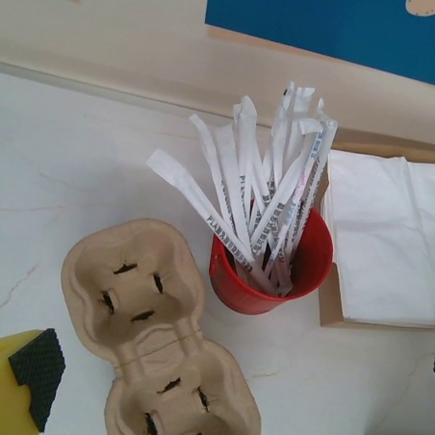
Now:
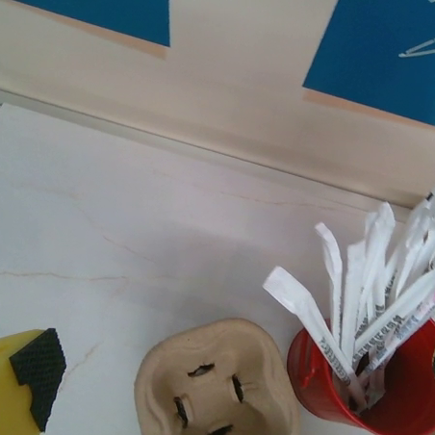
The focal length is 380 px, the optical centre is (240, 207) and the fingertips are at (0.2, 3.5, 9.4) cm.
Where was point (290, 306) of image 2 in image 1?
[170, 179]
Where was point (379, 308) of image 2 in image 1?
[265, 198]
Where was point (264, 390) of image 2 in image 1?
[175, 275]
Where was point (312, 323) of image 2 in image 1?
[194, 198]
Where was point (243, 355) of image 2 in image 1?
[160, 254]
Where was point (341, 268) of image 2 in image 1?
[215, 153]
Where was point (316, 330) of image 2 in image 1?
[200, 206]
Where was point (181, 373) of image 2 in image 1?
[107, 271]
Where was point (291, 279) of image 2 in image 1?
[168, 158]
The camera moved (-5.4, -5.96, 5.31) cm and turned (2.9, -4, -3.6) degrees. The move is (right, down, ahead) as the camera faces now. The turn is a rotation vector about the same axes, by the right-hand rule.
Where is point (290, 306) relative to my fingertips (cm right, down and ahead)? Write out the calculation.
Match in image 1: (170, 179)
Lens distortion: small
Corrected for the turn = (170, 179) rotated by (-2.9, 4, 3.6) degrees = (199, 195)
Shift in y = 195 - 306 = -111 px
Pixels from centre = 195 - 207 = -12 px
Depth = (focal length * move down - pixels from centre * move ahead) / shift = (380 * (-5.96) - (-12) * 5.31) / (-111) = (-2264.8 - (-63.72)) / (-111) = -2201.08 / (-111) = 19.8 cm
Right of the camera = (x - centre x) * depth / focal length = (290 - 240) * 19.8 / 380 = 2.6 cm
Down from the camera = (y - centre y) * depth / focal length = (306 - 207) * 19.8 / 380 = 5.2 cm
From the fingertips = (right, down, depth) - fingertips = (2.6, 5.2, 19.8) - (0.2, 3.5, 9.4) = (2.4, 1.7, 10.4) cm
Would the fingertips close on that exact spot? no
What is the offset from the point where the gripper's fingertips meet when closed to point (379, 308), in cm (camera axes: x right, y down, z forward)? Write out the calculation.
Match in image 1: (265, 198)
Lens distortion: small
Corrected for the turn = (265, 198) rotated by (-2.9, 4, 3.6) degrees = (292, 220)
Shift in y = 220 - 308 = -88 px
Pixels from centre = 220 - 207 = 13 px
Depth = (focal length * move down - pixels from centre * move ahead) / shift = (380 * (-5.96) - 13 * 5.31) / (-88) = (-2264.8 - 69.03) / (-88) = -2333.83 / (-88) = 26.5 cm
Right of the camera = (x - centre x) * depth / focal length = (379 - 240) * 26.5 / 380 = 9.7 cm
Down from the camera = (y - centre y) * depth / focal length = (308 - 207) * 26.5 / 380 = 7.0 cm
From the fingertips = (right, down, depth) - fingertips = (9.7, 7.0, 26.5) - (0.2, 3.5, 9.4) = (9.5, 3.5, 17.1) cm
Would the fingertips close on that exact spot? no
